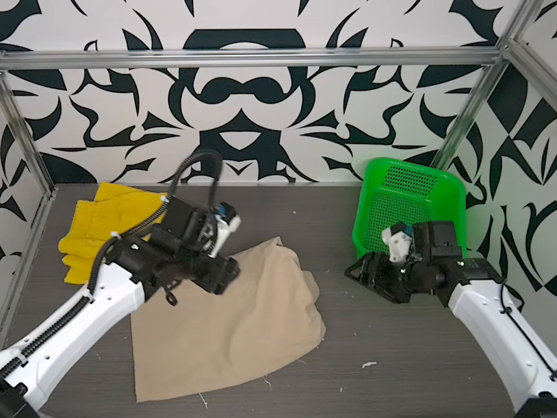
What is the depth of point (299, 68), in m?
1.001
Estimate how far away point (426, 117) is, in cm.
112.3
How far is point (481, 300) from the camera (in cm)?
53.7
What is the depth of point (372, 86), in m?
1.050
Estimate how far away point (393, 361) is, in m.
0.886
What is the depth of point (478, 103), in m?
1.039
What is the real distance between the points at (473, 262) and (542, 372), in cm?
18.6
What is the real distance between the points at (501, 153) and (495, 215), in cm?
15.3
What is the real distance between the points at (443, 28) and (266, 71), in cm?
41.6
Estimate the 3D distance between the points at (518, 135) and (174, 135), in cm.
85.2
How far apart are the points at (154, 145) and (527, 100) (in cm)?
92.1
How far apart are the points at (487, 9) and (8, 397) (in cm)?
115.4
